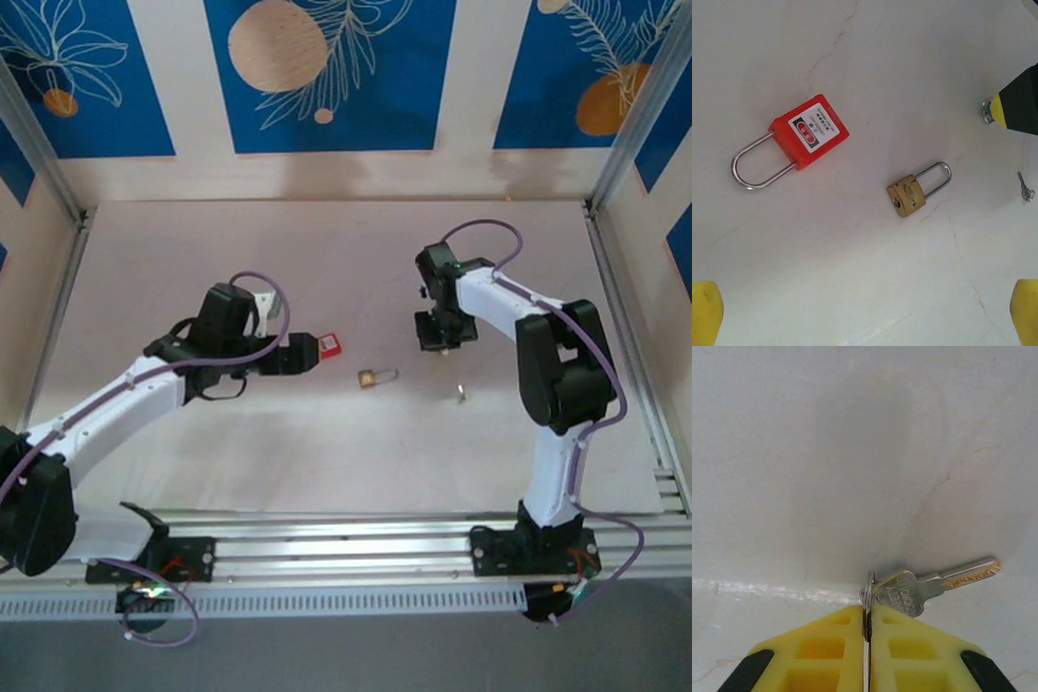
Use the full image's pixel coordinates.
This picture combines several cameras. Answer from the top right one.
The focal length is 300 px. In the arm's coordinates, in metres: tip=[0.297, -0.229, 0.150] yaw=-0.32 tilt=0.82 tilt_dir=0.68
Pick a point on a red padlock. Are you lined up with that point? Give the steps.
Red padlock: at (807, 134)
Where the gripper would land, going straight down: (770, 272)
Gap right in the picture ~ 0.015 m
Gap up in the picture ~ 0.094 m
Picture right, in the arm's axes = (cos(yaw), sin(yaw)) = (cos(-0.32), sin(-0.32)) = (0.949, -0.315)
Picture up, in the arm's axes = (-sin(yaw), cos(yaw)) = (0.315, 0.949)
Move = gap right * picture right + gap up * picture up = 0.015 * (0.949, -0.315) + 0.094 * (0.315, 0.949) = (0.044, 0.084) m
Goal = tip + move = (0.297, -0.229) + (0.044, 0.084) = (0.341, -0.145) m
Length of the move = sqrt(0.044**2 + 0.084**2) = 0.095 m
Lined up (within 0.02 m)? 0.095 >= 0.02, so no
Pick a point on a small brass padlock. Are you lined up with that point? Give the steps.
Small brass padlock: at (910, 192)
Where the gripper would land, going straight down: (770, 272)
Gap right in the picture ~ 0.112 m
Gap up in the picture ~ 0.061 m
Picture right, in the arm's axes = (cos(yaw), sin(yaw)) = (cos(-0.32), sin(-0.32)) = (0.949, -0.315)
Picture up, in the arm's axes = (-sin(yaw), cos(yaw)) = (0.315, 0.949)
Move = gap right * picture right + gap up * picture up = 0.112 * (0.949, -0.315) + 0.061 * (0.315, 0.949) = (0.126, 0.023) m
Goal = tip + move = (0.297, -0.229) + (0.126, 0.023) = (0.423, -0.206) m
Length of the move = sqrt(0.126**2 + 0.023**2) = 0.128 m
Lined up (within 0.02 m)? 0.128 >= 0.02, so no
